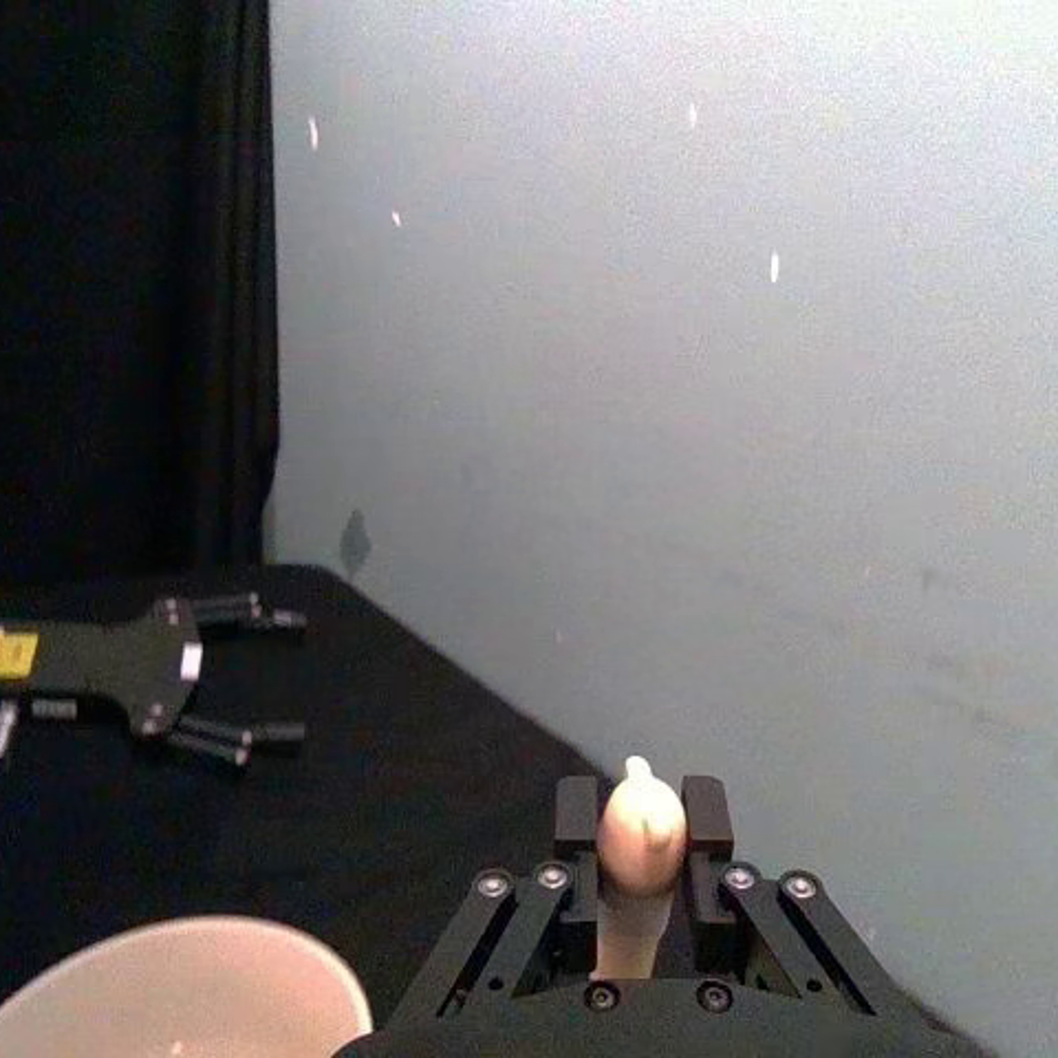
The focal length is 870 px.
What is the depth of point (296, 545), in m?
1.021
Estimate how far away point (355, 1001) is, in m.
0.319
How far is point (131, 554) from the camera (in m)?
1.011
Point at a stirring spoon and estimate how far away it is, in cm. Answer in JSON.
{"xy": [640, 838], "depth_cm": 14.6}
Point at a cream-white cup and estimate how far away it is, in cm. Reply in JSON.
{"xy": [164, 986], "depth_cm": 33.8}
